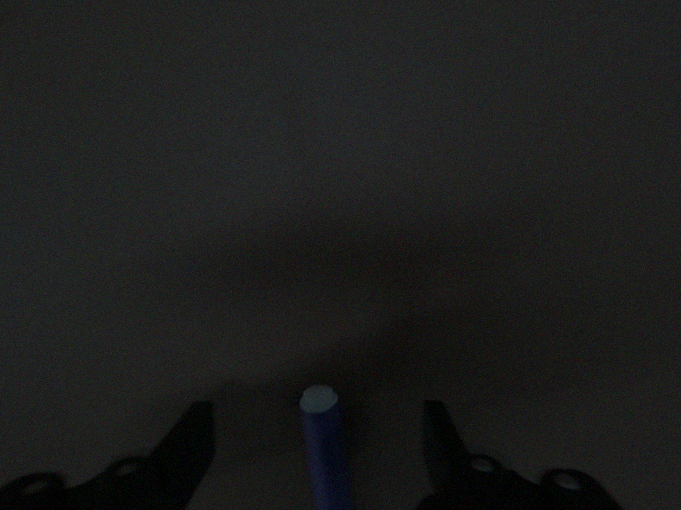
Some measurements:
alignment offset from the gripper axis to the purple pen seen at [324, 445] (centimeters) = 0.3 to the right and 0.5 down
